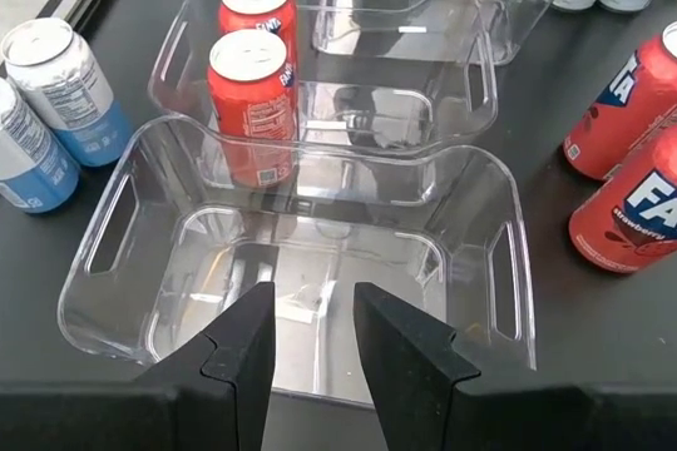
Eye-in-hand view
What about the red can at (x=636, y=108), within 80 cm of the jaw tips?
yes

sideways and vertical correction to aim the gripper at the light blue can at (x=57, y=75)? [centimeters]
left by 18.4; up by 6.1

